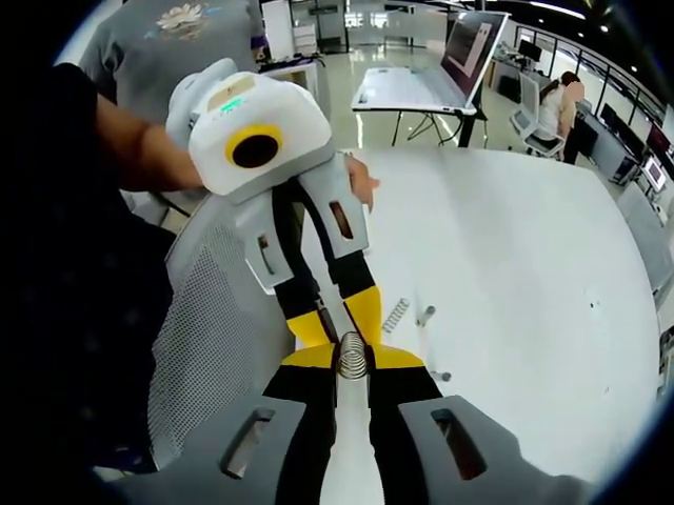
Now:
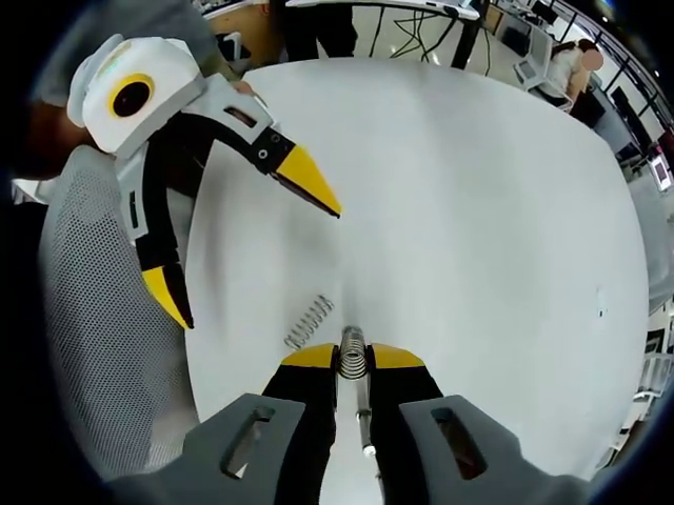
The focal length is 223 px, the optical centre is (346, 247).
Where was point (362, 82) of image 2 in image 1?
[403, 171]
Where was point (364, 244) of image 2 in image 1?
[421, 274]
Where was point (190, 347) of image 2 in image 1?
[301, 347]
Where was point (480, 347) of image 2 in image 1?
[496, 329]
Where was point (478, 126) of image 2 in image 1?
[480, 195]
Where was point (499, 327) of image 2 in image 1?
[506, 316]
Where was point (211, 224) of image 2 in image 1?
[319, 265]
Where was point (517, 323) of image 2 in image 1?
[518, 314]
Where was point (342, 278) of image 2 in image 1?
[411, 293]
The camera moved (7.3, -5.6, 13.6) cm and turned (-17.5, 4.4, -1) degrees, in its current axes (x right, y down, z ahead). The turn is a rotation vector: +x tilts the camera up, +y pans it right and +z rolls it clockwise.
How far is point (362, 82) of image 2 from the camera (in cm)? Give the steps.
Same point in image 1: (403, 171)
Lens distortion: too large to triangulate
Depth by eye ≈ 26.3 cm
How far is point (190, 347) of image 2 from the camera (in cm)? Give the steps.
Same point in image 1: (301, 347)
Lens distortion: too large to triangulate
Depth by eye ≈ 16.9 cm
